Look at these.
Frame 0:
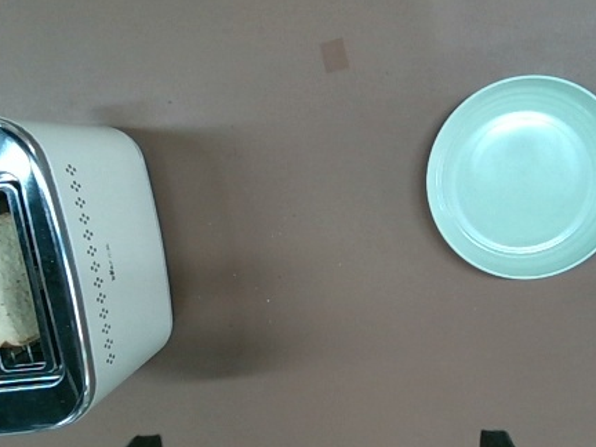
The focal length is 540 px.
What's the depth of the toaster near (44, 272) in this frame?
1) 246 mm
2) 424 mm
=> 2
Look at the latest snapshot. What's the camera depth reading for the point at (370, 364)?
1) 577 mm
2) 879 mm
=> 1
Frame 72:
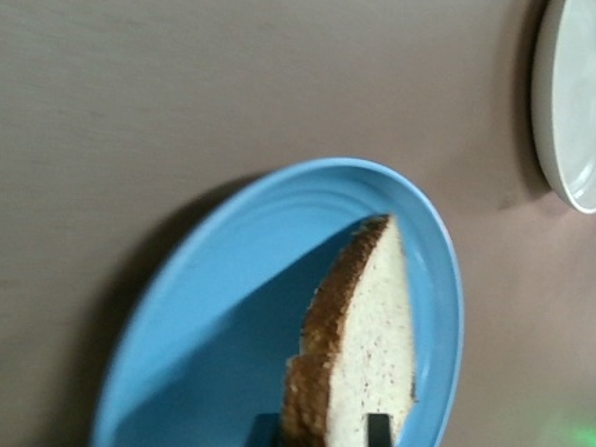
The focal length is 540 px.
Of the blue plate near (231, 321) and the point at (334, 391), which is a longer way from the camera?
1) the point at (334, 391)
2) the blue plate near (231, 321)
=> 2
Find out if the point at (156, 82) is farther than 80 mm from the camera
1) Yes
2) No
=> 1
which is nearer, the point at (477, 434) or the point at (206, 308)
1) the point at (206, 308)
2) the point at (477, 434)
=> 1
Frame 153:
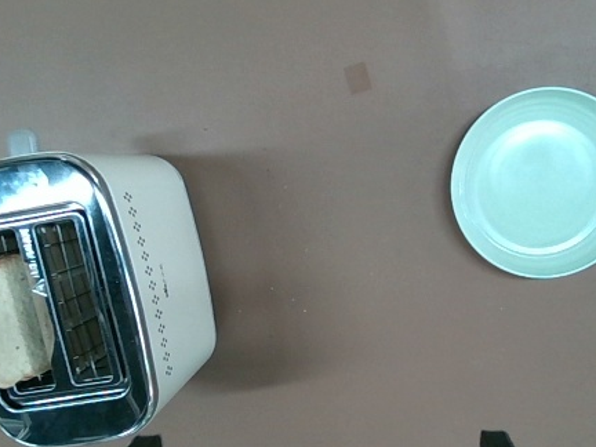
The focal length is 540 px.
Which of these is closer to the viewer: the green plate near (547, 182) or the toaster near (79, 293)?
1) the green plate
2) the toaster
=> 2
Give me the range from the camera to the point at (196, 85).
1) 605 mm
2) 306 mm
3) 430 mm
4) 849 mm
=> 1
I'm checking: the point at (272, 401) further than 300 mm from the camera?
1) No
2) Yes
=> 2
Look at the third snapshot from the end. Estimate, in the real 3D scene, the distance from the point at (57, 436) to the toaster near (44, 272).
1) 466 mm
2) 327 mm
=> 2
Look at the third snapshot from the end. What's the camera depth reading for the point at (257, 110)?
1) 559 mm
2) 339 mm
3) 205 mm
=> 1
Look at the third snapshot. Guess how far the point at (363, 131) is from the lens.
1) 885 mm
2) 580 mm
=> 2
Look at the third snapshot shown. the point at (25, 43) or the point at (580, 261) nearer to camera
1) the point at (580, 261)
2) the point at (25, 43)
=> 1
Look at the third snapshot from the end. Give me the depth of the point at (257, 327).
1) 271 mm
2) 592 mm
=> 2
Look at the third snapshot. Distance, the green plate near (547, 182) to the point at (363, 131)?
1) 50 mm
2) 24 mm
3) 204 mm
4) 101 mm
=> 3
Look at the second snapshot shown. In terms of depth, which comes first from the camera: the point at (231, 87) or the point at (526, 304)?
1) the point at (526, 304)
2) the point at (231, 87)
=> 2
